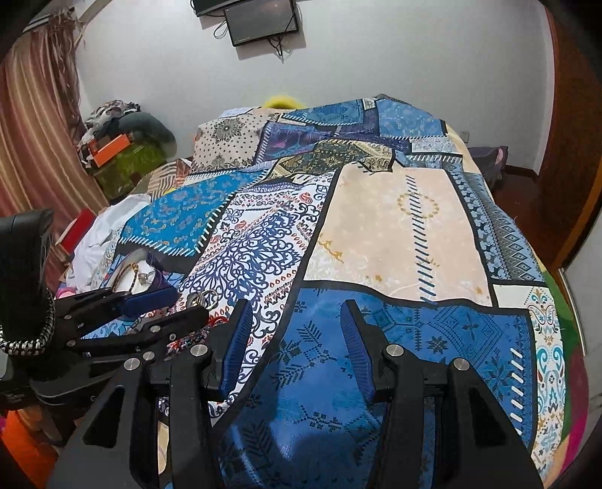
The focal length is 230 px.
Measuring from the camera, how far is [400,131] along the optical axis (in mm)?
524

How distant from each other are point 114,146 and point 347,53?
1549 millimetres

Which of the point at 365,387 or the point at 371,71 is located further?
the point at 371,71

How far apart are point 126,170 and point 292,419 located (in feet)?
5.53

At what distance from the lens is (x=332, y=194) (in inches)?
9.84

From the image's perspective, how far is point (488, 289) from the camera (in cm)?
14.2

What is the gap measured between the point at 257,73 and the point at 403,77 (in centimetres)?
88.2

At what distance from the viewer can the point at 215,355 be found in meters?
0.07

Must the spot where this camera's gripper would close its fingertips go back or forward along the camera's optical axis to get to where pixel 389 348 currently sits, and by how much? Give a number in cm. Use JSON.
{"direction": "back", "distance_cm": 5.4}

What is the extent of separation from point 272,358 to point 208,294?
8.7 centimetres

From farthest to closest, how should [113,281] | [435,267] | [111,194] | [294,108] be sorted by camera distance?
[111,194] → [294,108] → [113,281] → [435,267]

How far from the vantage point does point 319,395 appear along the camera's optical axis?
10.2 centimetres

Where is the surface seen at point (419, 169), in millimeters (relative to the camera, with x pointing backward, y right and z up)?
(-305, 194, 122)

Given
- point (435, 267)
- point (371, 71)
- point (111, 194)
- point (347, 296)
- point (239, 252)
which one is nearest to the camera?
point (347, 296)

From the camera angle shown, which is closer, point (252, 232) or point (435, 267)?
point (435, 267)

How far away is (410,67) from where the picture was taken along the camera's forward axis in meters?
0.92

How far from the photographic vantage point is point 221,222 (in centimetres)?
31.3

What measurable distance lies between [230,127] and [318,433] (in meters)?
0.70

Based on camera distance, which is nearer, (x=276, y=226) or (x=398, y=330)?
(x=398, y=330)

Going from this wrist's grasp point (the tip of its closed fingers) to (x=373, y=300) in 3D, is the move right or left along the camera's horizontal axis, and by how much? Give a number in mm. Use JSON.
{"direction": "right", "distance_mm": 54}

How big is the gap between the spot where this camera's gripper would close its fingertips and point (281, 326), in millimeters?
31

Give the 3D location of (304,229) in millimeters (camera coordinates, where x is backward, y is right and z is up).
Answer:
(-222, 11, 19)

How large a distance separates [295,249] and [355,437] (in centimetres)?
15.6

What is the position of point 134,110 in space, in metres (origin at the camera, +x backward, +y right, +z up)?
(-1.162, -1.150, 1.007)

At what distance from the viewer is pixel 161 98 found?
1.23 metres

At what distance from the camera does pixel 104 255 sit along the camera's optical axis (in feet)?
1.17

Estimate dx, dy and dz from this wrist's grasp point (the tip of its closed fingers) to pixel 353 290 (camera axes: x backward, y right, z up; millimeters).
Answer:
(-28, 41, 7)
